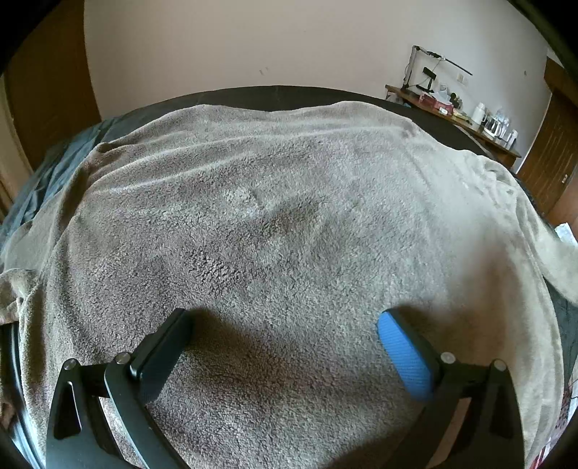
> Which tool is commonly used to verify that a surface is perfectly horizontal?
A spirit level
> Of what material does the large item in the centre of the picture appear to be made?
Soft, fleecy fabric
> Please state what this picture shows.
The picture shows a large grey-brown piece of fleecy cloth spread over a surface, with two dark gripper fingers in the foreground.
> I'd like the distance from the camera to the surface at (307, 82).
127.9 cm
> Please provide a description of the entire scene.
A large grey-brown piece of fleecy cloth is spread over a dark surface in a room, and two black gripper fingers, one with a blue inner face, extend into the view from below. In the background, a small wooden table holding a lamp-like object and various small items stands against a pale wall. Brown wooden panels are visible at both sides of the room.
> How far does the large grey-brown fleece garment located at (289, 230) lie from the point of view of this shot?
12.3 cm
